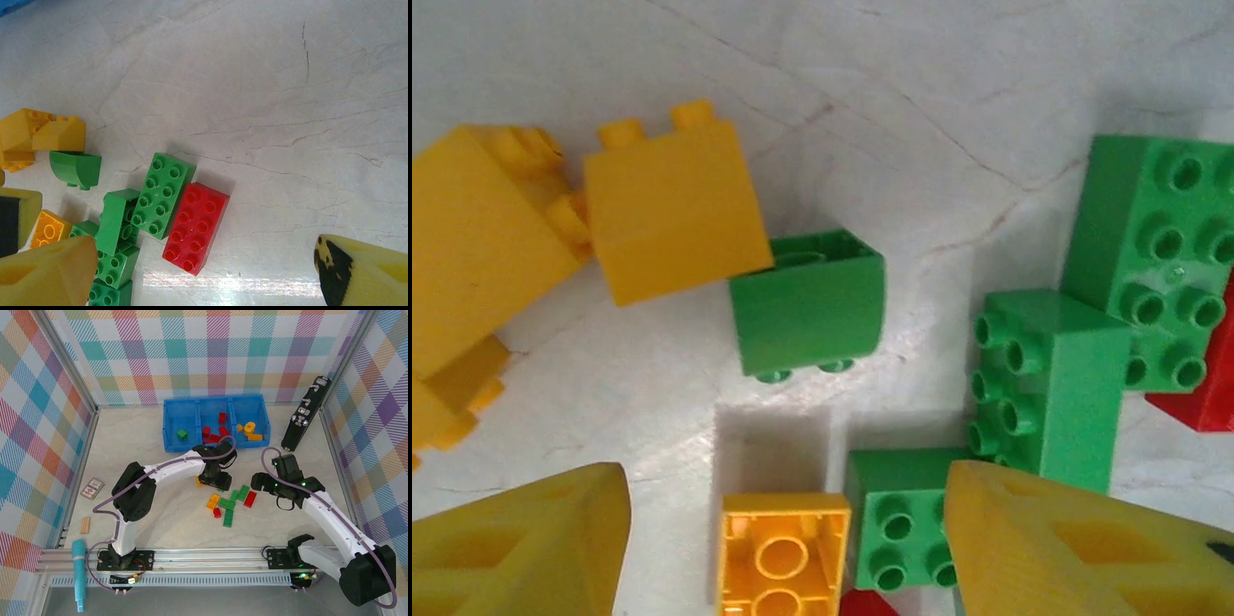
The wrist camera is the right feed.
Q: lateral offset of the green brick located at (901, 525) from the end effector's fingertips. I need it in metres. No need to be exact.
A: Right 0.03 metres.
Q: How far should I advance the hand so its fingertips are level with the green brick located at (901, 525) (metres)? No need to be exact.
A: 0.03 metres.
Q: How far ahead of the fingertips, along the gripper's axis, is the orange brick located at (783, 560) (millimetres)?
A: 25 millimetres.
